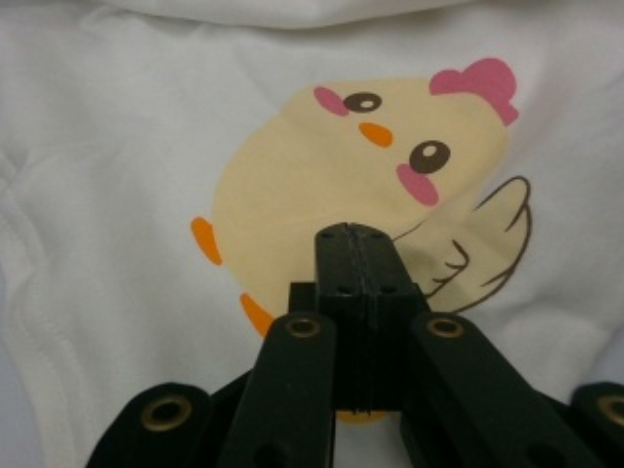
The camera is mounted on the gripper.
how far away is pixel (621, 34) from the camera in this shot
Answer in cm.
14

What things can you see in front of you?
I can see my black gripper and a white cloth printed with a cartoon chick.

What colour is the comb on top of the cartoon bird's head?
Pink

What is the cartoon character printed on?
A piece of white fabric

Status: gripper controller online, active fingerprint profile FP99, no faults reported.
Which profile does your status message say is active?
FP99

